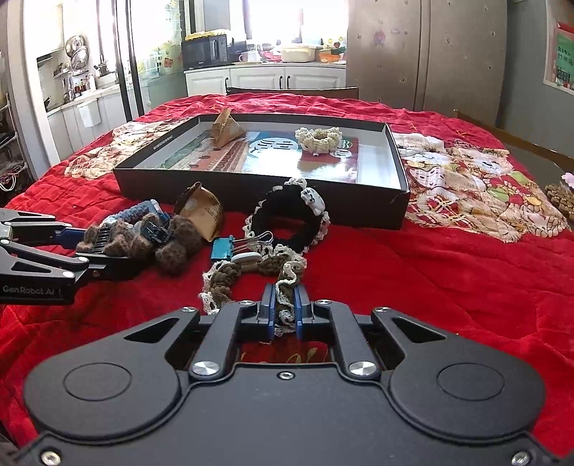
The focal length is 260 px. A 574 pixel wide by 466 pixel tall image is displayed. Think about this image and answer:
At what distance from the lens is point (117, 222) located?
0.639 feet

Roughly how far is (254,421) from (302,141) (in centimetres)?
33.0

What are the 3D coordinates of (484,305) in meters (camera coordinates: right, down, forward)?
(0.148, 0.060, 0.152)

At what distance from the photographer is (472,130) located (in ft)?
1.582

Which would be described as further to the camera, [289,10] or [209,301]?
[289,10]

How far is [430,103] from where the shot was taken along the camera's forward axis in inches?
46.20

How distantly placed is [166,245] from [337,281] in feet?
0.413

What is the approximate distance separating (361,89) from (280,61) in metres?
0.809

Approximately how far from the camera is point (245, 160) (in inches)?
13.33

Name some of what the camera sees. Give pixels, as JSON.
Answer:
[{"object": "brown lace-trimmed scrunchie", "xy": [251, 272]}, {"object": "black tray", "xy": [398, 179]}]

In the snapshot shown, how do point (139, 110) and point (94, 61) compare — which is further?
point (94, 61)

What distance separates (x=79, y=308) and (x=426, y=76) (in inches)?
61.39

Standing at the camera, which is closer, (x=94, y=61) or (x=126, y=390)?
(x=126, y=390)

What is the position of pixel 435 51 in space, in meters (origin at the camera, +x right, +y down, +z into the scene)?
(0.775, -0.901, 1.001)

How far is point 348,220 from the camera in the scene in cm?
22.8

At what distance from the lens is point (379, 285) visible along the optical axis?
0.177m

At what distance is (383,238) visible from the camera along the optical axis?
21.4cm

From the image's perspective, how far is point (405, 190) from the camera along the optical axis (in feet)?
0.659
